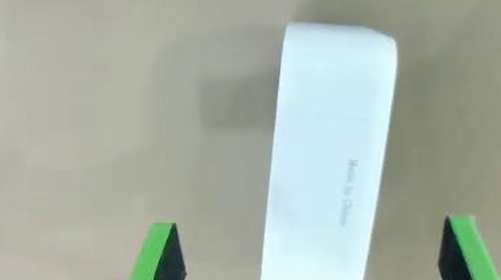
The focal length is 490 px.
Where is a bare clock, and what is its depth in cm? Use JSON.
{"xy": [330, 166], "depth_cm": 19.9}
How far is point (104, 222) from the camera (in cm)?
28.2
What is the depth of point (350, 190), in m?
0.201
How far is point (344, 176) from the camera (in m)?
0.200
